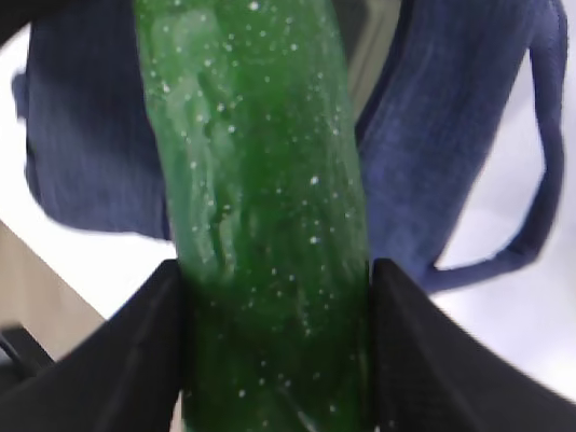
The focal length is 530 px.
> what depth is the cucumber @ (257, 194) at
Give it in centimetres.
Around 9.7 cm.
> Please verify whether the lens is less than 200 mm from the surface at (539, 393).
yep
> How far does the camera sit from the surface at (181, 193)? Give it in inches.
Somewhere near 4.0 in.
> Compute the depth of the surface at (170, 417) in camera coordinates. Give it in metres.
It's roughly 0.103 m from the lens.
